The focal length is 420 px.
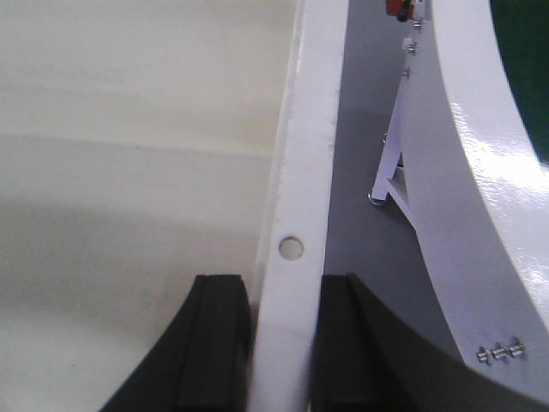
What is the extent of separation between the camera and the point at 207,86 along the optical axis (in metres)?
0.295

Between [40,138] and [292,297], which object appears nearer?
[292,297]

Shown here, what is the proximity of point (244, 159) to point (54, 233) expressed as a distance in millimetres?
166

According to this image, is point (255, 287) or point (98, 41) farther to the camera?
point (98, 41)

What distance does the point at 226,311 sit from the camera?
0.091 metres

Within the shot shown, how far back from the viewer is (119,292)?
1.089 feet

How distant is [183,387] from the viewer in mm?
71

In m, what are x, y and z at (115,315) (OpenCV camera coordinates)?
(-0.122, 0.090, 0.325)

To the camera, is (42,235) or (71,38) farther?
(42,235)

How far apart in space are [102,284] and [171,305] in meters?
0.058

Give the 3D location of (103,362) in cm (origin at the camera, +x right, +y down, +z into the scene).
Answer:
(-12.4, 11.9, 30.8)

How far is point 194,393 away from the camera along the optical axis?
70 millimetres

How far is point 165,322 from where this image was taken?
32.1 centimetres

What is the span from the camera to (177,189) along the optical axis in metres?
0.363

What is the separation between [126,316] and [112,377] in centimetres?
4.3

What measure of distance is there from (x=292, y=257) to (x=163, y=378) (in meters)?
0.038

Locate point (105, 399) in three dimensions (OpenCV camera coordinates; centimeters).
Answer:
(-11.6, 13.8, 29.2)

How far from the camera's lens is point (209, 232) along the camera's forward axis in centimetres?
34.8

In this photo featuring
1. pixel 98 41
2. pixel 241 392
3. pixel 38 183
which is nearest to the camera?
pixel 241 392

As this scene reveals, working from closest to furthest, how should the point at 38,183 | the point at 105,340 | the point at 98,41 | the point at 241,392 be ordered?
the point at 241,392 < the point at 98,41 < the point at 105,340 < the point at 38,183

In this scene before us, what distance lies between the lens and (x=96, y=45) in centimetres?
27.1

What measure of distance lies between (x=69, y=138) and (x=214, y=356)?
36.6 centimetres

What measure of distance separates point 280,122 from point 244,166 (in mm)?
250
